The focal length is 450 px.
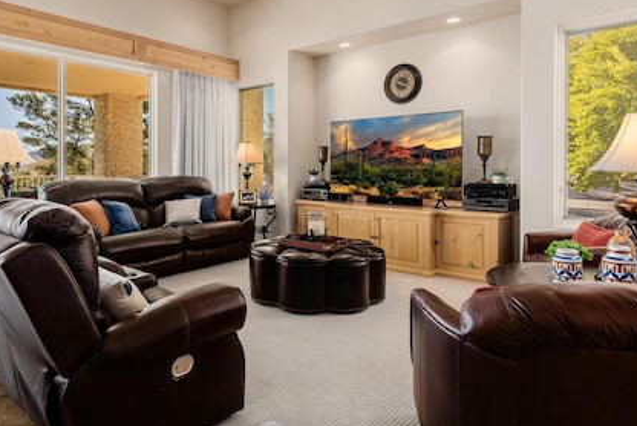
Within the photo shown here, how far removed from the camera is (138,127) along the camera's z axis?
5.88m

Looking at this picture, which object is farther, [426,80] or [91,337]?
[426,80]

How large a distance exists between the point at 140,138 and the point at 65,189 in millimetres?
1730

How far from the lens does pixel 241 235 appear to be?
5.38 meters

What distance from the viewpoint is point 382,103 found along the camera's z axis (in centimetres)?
595

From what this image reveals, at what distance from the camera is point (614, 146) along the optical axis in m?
2.52

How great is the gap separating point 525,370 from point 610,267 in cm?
103

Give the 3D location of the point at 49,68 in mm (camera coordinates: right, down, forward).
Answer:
(-3172, -1703, 4824)

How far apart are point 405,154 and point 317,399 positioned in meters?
3.73

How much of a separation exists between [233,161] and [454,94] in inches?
121

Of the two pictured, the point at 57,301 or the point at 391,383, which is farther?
the point at 391,383

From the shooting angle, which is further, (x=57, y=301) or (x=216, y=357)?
(x=216, y=357)

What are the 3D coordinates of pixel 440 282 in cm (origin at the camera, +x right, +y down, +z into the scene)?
(118, 67, 477)

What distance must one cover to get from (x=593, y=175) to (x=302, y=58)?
3.82 metres

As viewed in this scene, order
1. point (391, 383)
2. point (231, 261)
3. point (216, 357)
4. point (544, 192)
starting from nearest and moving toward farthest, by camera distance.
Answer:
point (216, 357) < point (391, 383) < point (544, 192) < point (231, 261)

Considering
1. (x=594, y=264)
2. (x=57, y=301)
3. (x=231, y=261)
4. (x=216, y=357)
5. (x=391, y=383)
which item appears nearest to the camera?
(x=57, y=301)

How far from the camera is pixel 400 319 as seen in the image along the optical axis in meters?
3.58

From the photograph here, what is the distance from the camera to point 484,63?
204 inches

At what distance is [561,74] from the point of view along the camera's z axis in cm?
431

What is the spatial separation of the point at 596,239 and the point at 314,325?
2.02 meters

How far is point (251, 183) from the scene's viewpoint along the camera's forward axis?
700 centimetres

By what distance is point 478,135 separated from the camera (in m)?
5.30

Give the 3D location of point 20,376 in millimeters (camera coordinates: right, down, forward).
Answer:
(-1297, 707, 1881)
